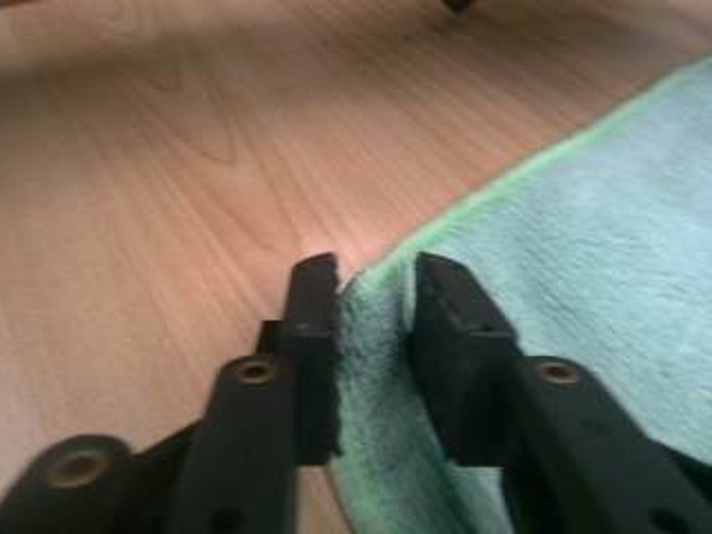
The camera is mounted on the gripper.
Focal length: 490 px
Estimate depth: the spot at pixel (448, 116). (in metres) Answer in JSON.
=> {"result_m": 0.154}
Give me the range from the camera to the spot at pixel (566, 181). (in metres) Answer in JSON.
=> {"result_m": 0.142}
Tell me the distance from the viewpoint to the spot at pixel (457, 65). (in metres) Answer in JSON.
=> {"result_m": 0.169}
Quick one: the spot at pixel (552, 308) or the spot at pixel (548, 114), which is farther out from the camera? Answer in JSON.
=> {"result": "spot at pixel (548, 114)"}
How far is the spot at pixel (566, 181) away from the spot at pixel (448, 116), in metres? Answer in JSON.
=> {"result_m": 0.041}
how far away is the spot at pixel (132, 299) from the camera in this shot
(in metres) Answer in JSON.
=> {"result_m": 0.116}
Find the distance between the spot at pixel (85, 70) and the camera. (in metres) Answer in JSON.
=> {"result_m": 0.160}
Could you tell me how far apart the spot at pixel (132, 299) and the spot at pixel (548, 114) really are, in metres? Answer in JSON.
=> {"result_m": 0.136}
